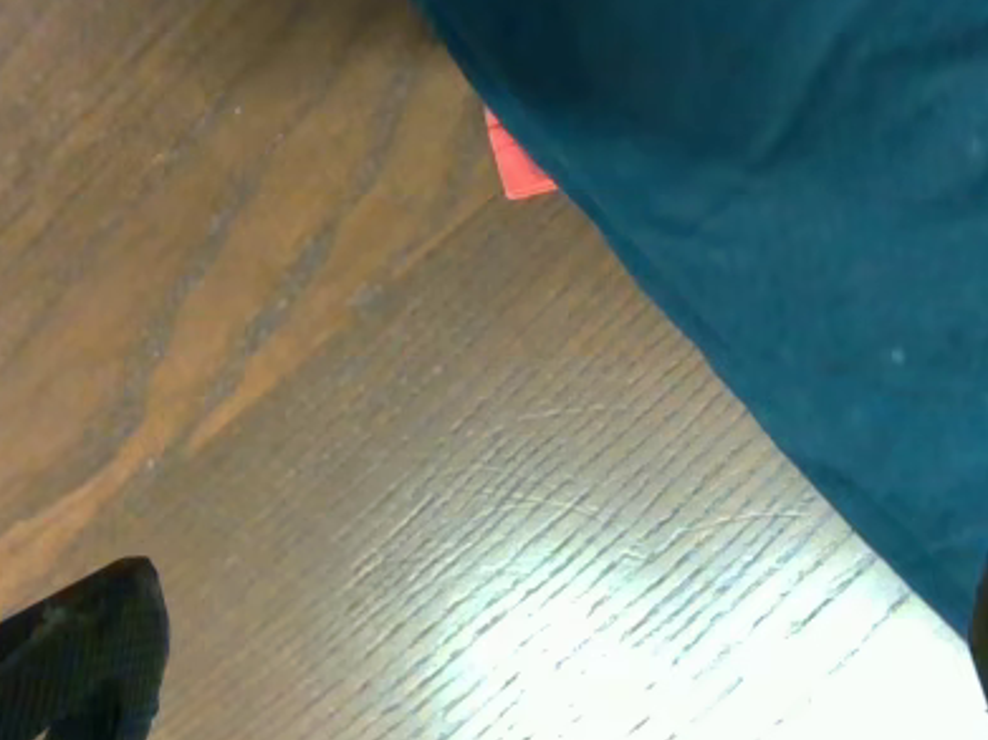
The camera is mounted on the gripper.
Question: you're the gripper. is the navy garment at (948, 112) less than 3 inches from your fingertips? Write 1 for yes and 0 for no.
Answer: 0

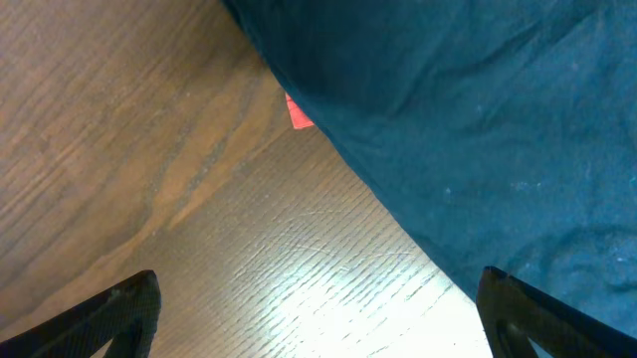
Question: you're the gripper. is the navy garment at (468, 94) less than 4 inches from your fingertips? Write 1 for yes and 0 for no.
Answer: 0

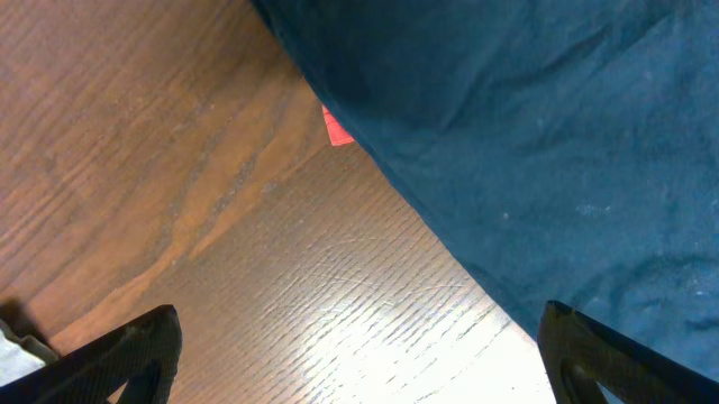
Question: you're the gripper. is the navy garment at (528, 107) less than 3 inches from your fingertips? Write 1 for yes and 0 for no.
Answer: 0

